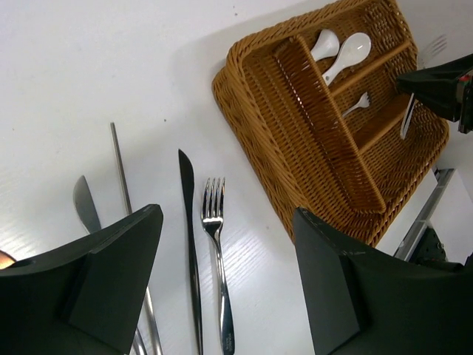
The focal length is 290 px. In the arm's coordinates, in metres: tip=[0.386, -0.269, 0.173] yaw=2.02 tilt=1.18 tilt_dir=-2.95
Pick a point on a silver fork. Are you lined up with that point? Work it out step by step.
Silver fork: at (212, 207)
Going straight down, the gripper lands at: (145, 227)
Gap right in the picture ≈ 0.069 m
Gap up in the picture ≈ 0.024 m
Picture right, in the arm's axes = (cos(yaw), sin(yaw)) = (cos(2.02), sin(2.02)) = (-0.434, 0.901)
Picture up, in the arm's axes = (-sin(yaw), cos(yaw)) = (-0.901, -0.434)
Move = gap right × picture right + gap up × picture up = 0.069 × (-0.434, 0.901) + 0.024 × (-0.901, -0.434) = (-0.052, 0.052) m
Target = tip + move = (0.386, -0.269) + (-0.052, 0.052) = (0.334, -0.217) m
Distance to move = √((-0.052)² + 0.052²) = 0.074 m
Lined up (within 0.02 m)? 0.074 ≥ 0.02, so no
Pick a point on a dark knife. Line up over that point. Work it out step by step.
Dark knife: at (185, 163)
Going straight down, the gripper lands at: (145, 227)
Gap right in the picture ≈ 0.036 m
Gap up in the picture ≈ 0.069 m
Picture right, in the arm's axes = (cos(yaw), sin(yaw)) = (cos(2.02), sin(2.02)) = (-0.434, 0.901)
Picture up, in the arm's axes = (-sin(yaw), cos(yaw)) = (-0.901, -0.434)
Move = gap right × picture right + gap up × picture up = 0.036 × (-0.434, 0.901) + 0.069 × (-0.901, -0.434) = (-0.078, 0.002) m
Target = tip + move = (0.386, -0.269) + (-0.078, 0.002) = (0.308, -0.267) m
Distance to move = √((-0.078)² + 0.002²) = 0.078 m
Already lined up (within 0.02 m)? 0.078 ≥ 0.02, so no
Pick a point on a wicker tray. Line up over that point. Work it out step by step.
Wicker tray: at (349, 169)
Going straight down, the gripper lands at: (145, 227)
Gap right in the picture ≈ 0.257 m
Gap up in the picture ≈ 0.087 m
Picture right, in the arm's axes = (cos(yaw), sin(yaw)) = (cos(2.02), sin(2.02)) = (-0.434, 0.901)
Picture up, in the arm's axes = (-sin(yaw), cos(yaw)) = (-0.901, -0.434)
Move = gap right × picture right + gap up × picture up = 0.257 × (-0.434, 0.901) + 0.087 × (-0.901, -0.434) = (-0.190, 0.194) m
Target = tip + move = (0.386, -0.269) + (-0.190, 0.194) = (0.196, -0.075) m
Distance to move = √((-0.190)² + 0.194²) = 0.272 m
Already lined up (within 0.02 m)? 0.272 ≥ 0.02, so no
